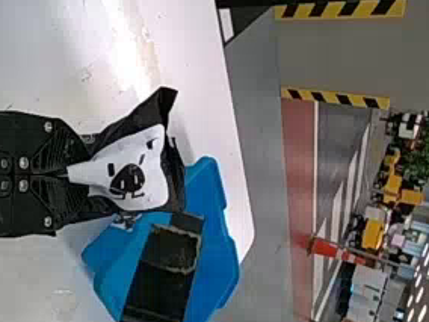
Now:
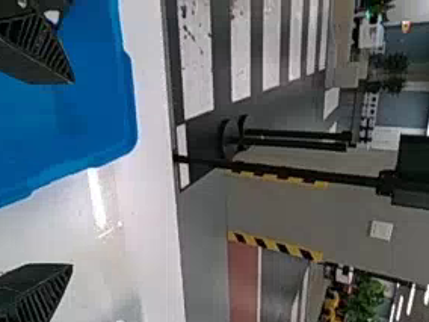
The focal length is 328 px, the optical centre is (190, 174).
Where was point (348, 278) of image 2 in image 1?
[412, 133]
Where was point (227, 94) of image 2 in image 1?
out of view
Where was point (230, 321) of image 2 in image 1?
[286, 179]
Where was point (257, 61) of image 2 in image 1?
out of view
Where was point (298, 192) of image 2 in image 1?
[365, 29]
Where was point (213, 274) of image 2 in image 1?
[267, 134]
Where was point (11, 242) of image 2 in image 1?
out of view
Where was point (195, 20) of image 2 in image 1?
out of view
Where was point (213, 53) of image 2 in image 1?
out of view
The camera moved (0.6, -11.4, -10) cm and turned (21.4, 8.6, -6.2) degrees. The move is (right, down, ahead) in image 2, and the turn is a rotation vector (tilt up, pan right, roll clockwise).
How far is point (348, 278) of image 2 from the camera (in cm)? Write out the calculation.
Same point in image 1: (412, 133)
Lens distortion: small
Without the rotation = (412, 133) rotated by (-21.4, -8.6, 6.2) degrees = (349, 277)
Disparity in x = 349 - 348 = 1 px, too small to triangulate
Depth ≈ 911.7 cm
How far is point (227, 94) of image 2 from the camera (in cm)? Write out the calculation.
Same point in image 1: out of view, so can't triangulate
Depth ≈ 256.2 cm
